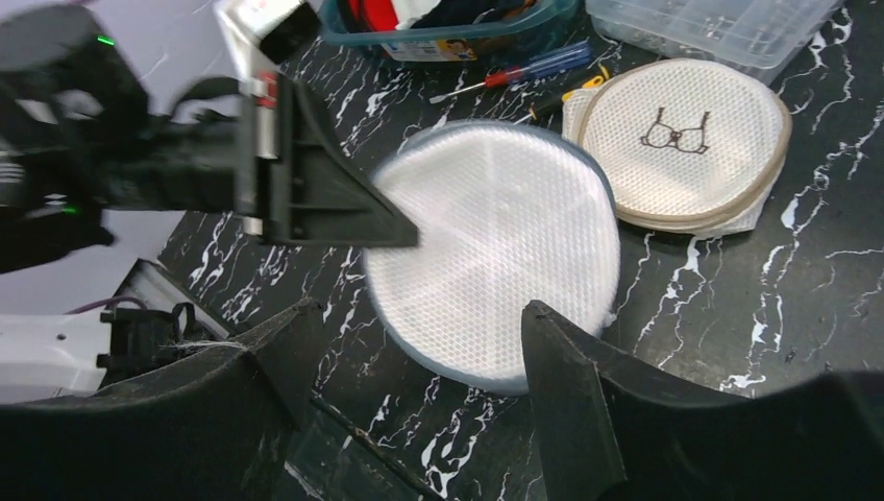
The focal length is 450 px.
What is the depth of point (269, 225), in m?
0.26
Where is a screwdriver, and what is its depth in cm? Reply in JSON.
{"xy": [572, 56], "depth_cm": 49.7}
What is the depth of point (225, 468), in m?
0.08
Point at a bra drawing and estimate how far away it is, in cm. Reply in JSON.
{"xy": [686, 140], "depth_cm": 39.3}
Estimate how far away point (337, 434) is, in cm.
46.1
